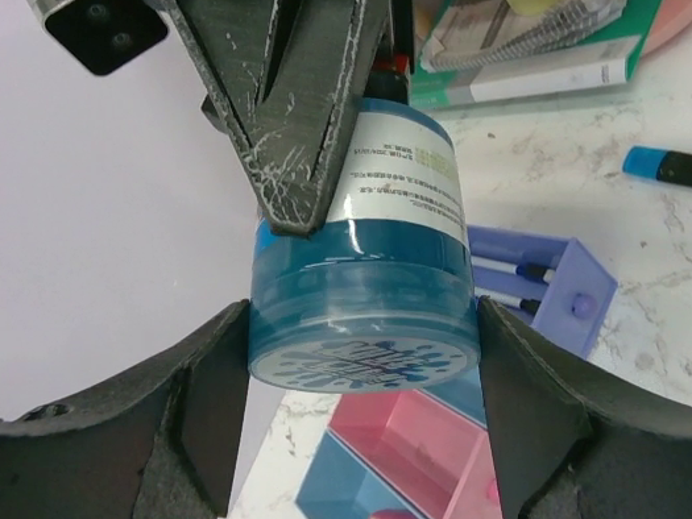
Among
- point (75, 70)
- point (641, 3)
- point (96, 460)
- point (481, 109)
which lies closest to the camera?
point (96, 460)

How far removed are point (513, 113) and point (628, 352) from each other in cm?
31.5

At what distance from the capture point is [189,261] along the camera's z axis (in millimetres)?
600

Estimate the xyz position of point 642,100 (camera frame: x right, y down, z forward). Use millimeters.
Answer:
(275, -147, 458)

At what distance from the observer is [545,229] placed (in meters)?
0.482

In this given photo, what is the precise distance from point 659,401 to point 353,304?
0.062 metres

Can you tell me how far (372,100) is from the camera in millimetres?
143

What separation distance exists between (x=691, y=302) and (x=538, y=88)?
271 millimetres

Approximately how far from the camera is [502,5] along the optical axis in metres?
0.603

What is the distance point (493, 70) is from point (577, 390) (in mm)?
566

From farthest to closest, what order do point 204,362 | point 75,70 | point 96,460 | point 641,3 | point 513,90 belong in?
point 513,90 → point 75,70 → point 641,3 → point 204,362 → point 96,460

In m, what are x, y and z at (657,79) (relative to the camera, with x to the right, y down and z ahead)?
(0.287, -0.166, 0.455)

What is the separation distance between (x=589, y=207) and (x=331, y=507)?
0.369 m

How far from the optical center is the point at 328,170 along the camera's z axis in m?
0.125

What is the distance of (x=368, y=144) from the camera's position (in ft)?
0.440

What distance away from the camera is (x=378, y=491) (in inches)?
19.62

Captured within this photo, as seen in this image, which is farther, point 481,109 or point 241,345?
point 481,109

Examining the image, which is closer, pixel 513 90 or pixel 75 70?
pixel 75 70

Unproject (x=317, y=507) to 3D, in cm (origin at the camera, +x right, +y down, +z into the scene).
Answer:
(-2.6, 22.9, 48.2)

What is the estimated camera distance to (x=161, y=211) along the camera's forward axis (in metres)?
0.575

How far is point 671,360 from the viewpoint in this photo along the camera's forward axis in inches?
13.83

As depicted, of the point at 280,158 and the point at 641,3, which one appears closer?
the point at 280,158

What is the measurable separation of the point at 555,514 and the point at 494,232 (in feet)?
1.231
